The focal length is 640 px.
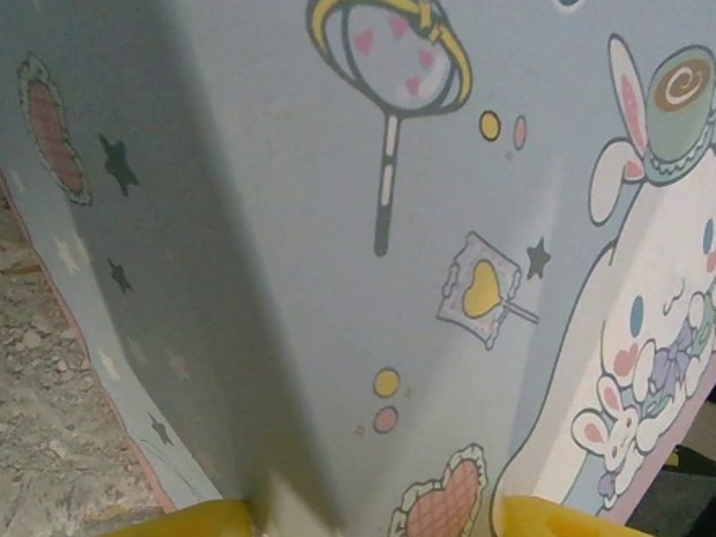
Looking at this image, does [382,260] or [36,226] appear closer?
[382,260]

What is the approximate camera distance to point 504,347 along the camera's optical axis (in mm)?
80

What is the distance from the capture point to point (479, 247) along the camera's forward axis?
0.073 metres

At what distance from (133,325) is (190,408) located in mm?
14

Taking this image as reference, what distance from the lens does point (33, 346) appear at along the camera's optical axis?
11.1cm

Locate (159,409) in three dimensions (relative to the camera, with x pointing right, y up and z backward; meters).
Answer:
(-0.030, -0.022, -0.097)

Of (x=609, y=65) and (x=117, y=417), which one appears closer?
(x=609, y=65)

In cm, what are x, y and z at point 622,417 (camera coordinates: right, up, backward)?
(4.7, -2.7, -11.2)

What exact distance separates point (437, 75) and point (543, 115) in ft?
0.064

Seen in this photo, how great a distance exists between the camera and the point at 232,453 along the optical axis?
0.264ft

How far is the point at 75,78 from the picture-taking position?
6.4 centimetres

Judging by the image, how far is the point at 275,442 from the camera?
69 millimetres

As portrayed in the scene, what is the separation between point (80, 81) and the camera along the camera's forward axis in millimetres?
64

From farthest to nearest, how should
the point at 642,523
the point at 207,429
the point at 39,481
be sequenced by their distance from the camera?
the point at 642,523 > the point at 39,481 > the point at 207,429

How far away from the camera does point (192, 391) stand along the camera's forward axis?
0.266ft

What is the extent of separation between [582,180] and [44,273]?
0.293 feet

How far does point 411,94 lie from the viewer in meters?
0.062

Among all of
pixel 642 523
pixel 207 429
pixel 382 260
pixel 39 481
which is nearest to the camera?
pixel 382 260

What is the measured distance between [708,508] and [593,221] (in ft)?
0.419

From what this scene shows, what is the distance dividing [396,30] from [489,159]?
19mm

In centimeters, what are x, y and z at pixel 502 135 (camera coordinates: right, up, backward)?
(1.6, 1.5, -7.2)
